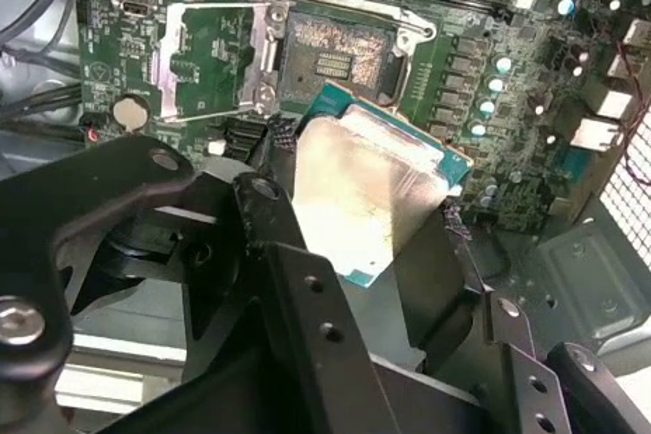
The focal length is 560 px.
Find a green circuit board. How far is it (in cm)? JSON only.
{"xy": [488, 86], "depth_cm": 31.3}
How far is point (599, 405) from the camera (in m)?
0.10
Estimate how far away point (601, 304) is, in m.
0.27
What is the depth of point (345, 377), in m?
0.07
